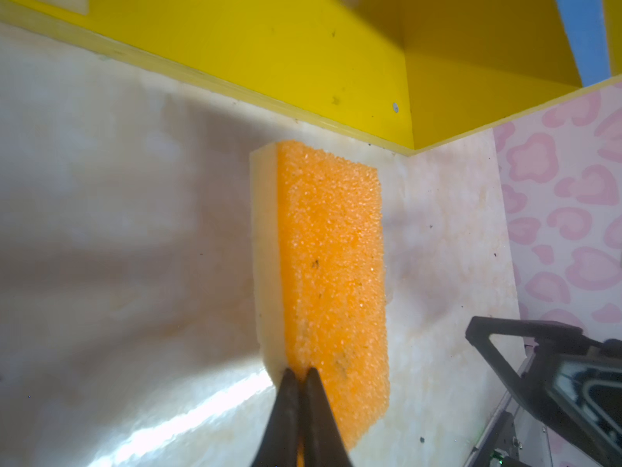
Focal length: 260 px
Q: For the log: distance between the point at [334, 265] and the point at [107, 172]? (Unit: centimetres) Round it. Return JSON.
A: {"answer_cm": 11}
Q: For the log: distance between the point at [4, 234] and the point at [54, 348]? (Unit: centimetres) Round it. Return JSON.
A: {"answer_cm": 4}
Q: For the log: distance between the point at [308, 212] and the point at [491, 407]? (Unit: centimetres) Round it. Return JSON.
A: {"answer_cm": 45}
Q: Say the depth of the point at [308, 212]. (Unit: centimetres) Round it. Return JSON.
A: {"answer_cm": 10}
